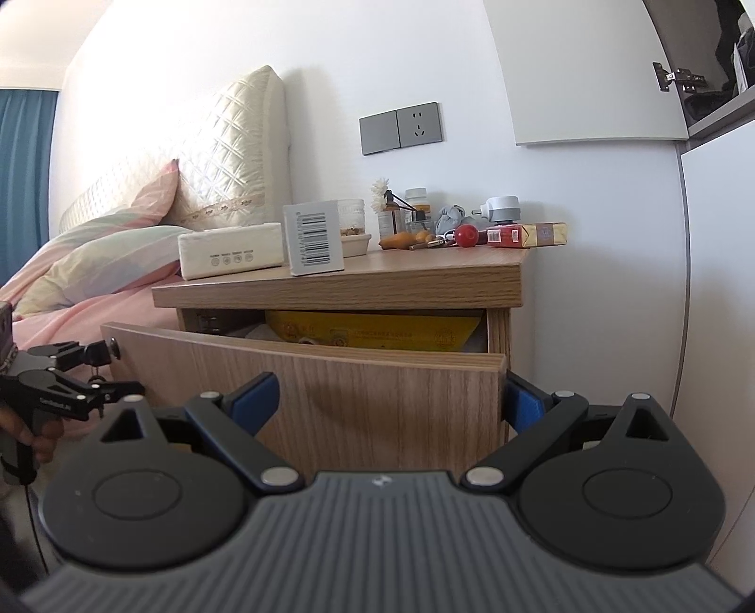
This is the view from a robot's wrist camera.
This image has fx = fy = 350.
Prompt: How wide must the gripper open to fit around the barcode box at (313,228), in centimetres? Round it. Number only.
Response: 4

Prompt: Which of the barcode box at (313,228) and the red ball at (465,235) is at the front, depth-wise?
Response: barcode box

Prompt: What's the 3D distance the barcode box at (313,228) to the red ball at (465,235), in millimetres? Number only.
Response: 244

